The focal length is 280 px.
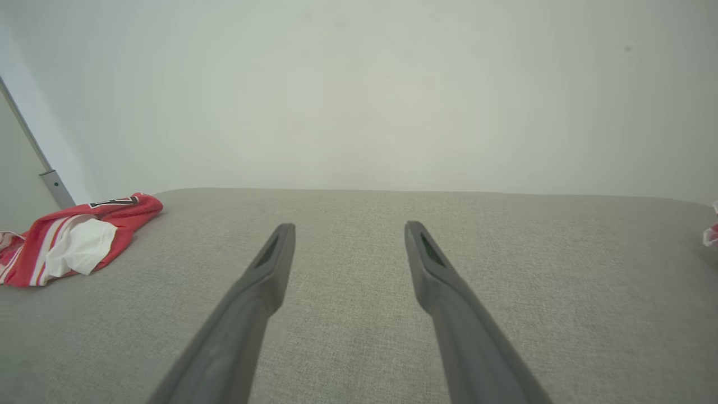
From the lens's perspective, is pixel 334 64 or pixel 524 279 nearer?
pixel 524 279

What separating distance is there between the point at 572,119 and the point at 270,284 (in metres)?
0.614

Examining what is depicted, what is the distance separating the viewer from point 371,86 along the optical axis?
554 mm

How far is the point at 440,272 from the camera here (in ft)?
0.270

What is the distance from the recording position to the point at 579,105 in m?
0.472

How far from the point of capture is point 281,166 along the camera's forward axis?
2.288ft

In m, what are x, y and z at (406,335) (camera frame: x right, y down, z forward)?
(0.037, 0.090, 0.213)

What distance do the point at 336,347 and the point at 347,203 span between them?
25.1 centimetres

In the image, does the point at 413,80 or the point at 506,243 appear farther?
the point at 413,80

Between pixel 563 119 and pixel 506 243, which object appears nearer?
pixel 506 243

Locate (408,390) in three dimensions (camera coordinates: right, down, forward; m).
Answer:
(0.033, 0.114, 0.181)

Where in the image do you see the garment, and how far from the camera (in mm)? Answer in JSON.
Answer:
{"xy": [73, 242], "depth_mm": 348}

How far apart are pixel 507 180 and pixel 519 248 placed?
0.330 metres

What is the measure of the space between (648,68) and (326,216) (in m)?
0.582

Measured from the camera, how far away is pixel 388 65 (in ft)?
1.731

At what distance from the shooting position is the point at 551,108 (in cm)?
48.7

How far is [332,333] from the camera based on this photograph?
0.730 feet

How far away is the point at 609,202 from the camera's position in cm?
36.8
